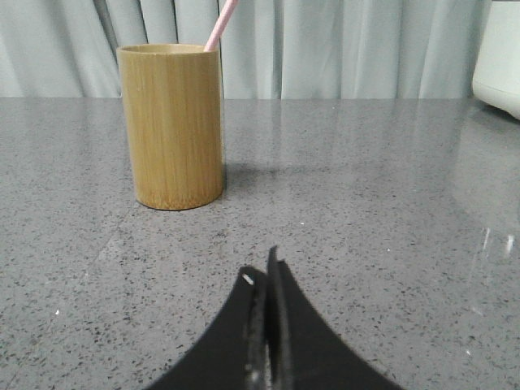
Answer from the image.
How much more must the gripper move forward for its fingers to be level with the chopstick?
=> approximately 9.9 inches
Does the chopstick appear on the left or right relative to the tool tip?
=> left
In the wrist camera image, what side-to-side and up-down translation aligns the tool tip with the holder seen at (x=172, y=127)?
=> 2.8 inches to the left and 0.1 inches up
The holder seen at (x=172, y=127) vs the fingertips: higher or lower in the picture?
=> higher
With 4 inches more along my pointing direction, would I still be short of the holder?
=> yes
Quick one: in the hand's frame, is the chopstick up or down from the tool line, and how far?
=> 3.1 inches up
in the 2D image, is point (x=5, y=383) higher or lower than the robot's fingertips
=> lower
